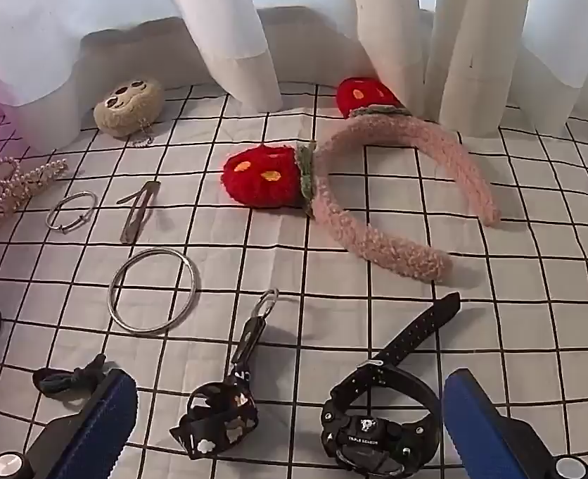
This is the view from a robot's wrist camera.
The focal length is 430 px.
Tell me the distance from the viewpoint to the black watch at (379,423). A rough figure will do. 0.20 meters.
In terms of distance from the camera, by what margin does point (188,262) exceed point (466,344)? A rough figure will do. 0.05 meters.
Distance between point (555,234) and the black watch at (379,423) please
A rough figure will do. 0.24 meters.
need distance point (466,344) to point (91,306)
A rough figure will do. 0.27 meters.
Which one is more in the foreground, point (275,458) or point (190,303)? Point (275,458).
Need depth of point (91,306) from the camera. A rough figure will do. 0.30 meters.
How far is point (540,10) from where the picture was taken? A rough figure will do. 0.31 meters.
